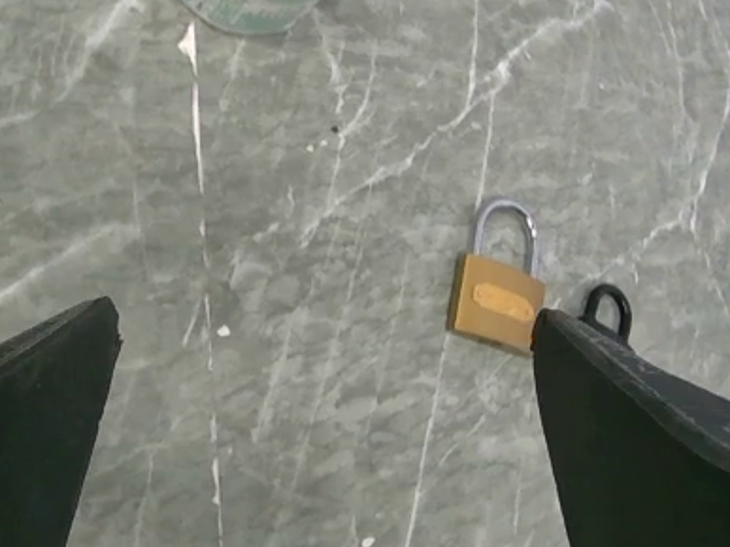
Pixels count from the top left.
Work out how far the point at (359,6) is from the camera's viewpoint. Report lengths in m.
It's 0.475 m away.

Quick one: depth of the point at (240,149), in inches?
It's 16.4 in away.

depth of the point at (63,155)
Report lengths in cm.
It's 36.6 cm away.

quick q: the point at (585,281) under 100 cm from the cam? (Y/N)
Y

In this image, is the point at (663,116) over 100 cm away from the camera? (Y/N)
N

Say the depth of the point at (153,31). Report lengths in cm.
Maybe 40.1 cm.

